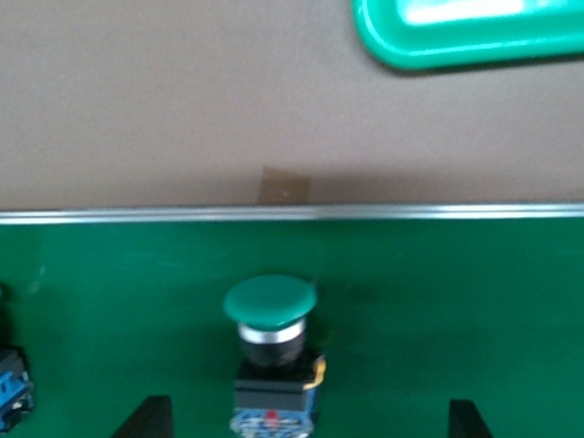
Question: If I wanted my jaws lined up with the green tray seen at 441,5, how far would I slide sideways (mm)?
Answer: 62 millimetres right

Question: If I wanted my jaws lined up with the green-capped button seen at 267,301, how far would I slide sideways (mm)?
Answer: 22 millimetres left

Question: How far past the fingertips, in the pointing direction, is the green-capped button seen at 267,301 (mm)?
Answer: 42 millimetres

Question: How should the TCP move vertically in its camera image, up or down, to point straight at the green-capped button seen at 267,301?
Answer: Up

Question: Range to the green tray seen at 441,5 (mm)?
Answer: 246 millimetres

